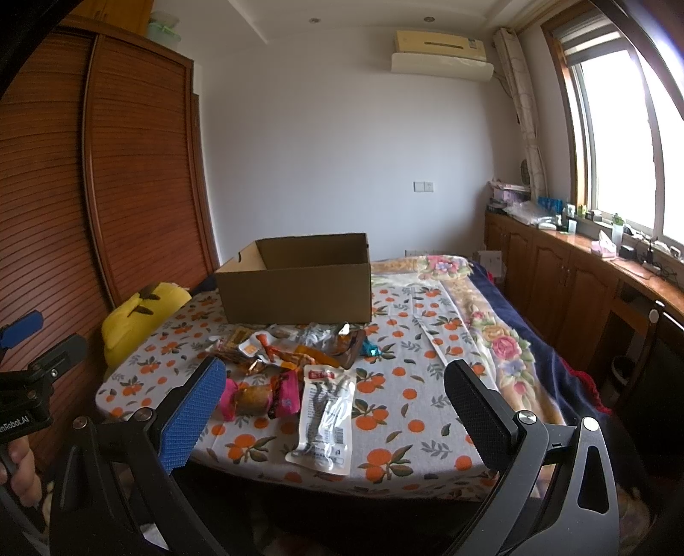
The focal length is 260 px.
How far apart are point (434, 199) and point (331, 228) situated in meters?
0.935

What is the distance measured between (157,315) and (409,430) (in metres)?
0.794

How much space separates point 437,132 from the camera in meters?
1.822

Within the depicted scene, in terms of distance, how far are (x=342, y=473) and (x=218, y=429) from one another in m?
0.172

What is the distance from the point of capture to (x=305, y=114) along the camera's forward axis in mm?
1873

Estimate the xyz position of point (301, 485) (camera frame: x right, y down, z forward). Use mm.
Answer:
(-39, 228, 231)

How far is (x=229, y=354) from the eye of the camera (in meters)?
0.410

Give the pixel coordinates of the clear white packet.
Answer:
(327, 421)

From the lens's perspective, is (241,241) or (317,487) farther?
(241,241)

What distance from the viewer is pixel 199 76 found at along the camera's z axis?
168.5 cm

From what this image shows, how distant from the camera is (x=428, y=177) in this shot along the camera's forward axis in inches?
78.31

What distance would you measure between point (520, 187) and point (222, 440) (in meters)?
2.336

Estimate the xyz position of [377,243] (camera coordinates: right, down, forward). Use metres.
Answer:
(0.371, -0.352, 2.273)

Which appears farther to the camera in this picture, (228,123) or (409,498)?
(228,123)

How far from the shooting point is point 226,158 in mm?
2072

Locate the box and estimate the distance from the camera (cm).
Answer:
(295, 280), 47.2 cm

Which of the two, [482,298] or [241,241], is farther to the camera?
[241,241]

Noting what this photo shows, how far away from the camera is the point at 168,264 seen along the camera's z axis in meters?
1.033

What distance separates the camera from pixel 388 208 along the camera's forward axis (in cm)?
213.7
